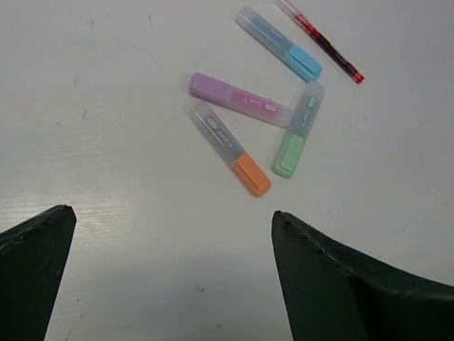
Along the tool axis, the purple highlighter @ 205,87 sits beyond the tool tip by 23.8 cm.
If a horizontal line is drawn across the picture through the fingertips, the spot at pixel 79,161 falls above it.
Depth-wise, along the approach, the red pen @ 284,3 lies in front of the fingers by 36.1 cm.
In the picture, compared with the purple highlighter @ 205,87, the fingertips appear lower.
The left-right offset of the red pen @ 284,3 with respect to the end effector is 12.2 cm right.
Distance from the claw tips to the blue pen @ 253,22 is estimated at 34.0 cm.
